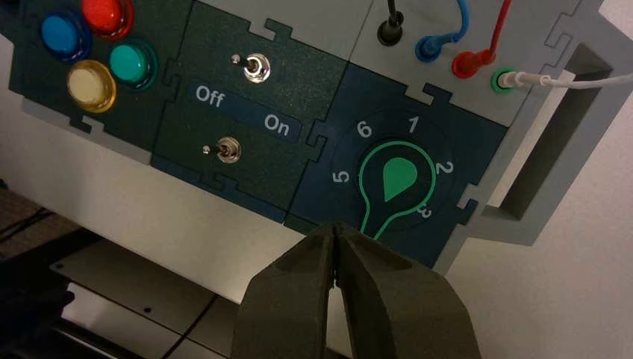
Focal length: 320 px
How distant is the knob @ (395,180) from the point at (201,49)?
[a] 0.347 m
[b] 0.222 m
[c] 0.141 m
c
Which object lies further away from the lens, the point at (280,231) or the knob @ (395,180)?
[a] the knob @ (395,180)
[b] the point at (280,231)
b
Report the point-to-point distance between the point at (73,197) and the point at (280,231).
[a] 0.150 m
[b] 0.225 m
b
